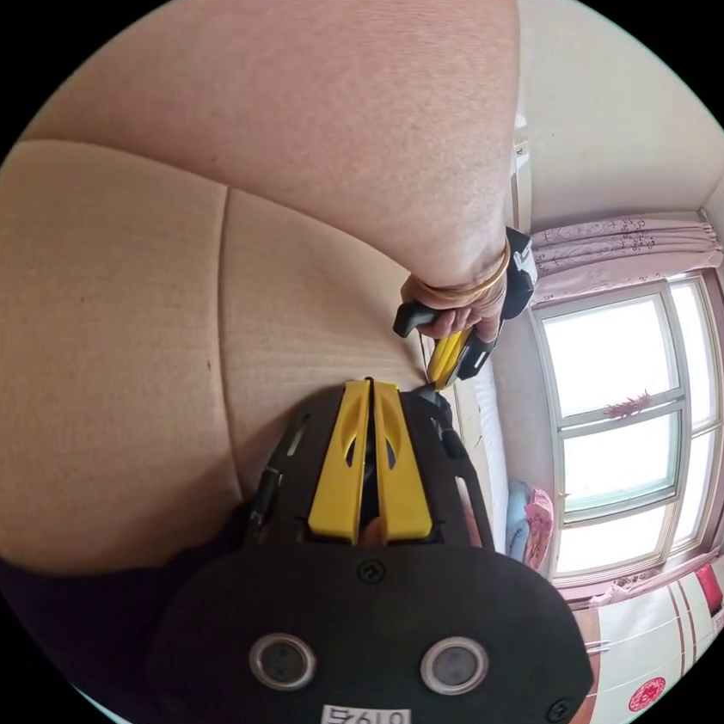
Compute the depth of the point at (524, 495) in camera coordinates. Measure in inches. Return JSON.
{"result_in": 55.6}

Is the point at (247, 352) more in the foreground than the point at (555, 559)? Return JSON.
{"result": true}

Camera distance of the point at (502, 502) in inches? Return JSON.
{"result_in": 46.1}

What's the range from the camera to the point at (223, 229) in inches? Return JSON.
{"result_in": 5.9}

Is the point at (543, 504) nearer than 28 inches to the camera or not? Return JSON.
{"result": false}

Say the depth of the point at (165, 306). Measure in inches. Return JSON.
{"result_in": 4.3}

